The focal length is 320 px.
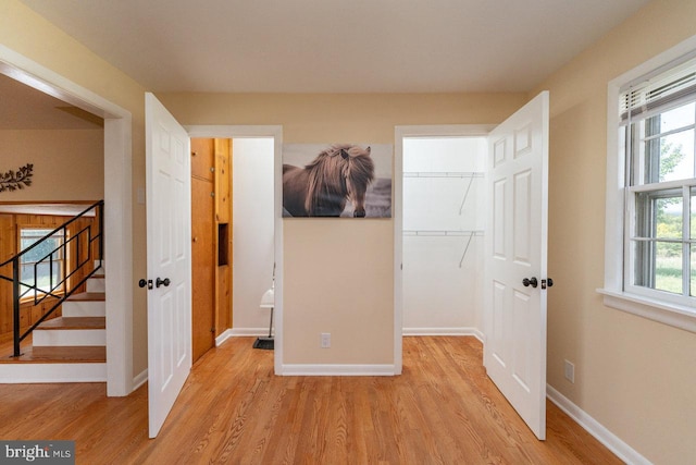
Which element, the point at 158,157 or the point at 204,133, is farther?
the point at 204,133

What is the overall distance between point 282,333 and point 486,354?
177 centimetres

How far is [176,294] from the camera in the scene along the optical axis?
2.35 meters

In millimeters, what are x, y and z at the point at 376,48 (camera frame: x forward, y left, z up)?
(2037, -185, 1178)

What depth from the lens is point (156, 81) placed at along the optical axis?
2518mm

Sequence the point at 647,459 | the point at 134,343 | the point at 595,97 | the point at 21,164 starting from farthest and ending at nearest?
the point at 21,164 > the point at 134,343 > the point at 595,97 > the point at 647,459

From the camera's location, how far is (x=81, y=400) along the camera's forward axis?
2.32 m

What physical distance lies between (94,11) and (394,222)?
7.58 ft

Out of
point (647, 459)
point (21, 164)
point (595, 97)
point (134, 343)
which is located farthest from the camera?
point (21, 164)

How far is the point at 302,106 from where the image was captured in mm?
2721

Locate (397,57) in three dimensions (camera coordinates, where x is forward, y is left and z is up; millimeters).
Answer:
(2146, -334, 1182)

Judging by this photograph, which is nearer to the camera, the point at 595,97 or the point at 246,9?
the point at 246,9

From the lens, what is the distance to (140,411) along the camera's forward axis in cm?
219

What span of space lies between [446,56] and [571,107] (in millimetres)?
927

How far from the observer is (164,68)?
7.55 ft

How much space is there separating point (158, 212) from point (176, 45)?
106 centimetres

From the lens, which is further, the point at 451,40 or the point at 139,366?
the point at 139,366

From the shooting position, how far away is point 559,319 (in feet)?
7.47

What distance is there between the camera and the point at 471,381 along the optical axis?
2621 millimetres

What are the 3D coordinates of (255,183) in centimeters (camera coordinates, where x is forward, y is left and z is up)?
(377, 110, 58)

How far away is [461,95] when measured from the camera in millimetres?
2725

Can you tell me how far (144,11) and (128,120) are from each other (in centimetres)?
99

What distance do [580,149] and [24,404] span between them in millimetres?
4208
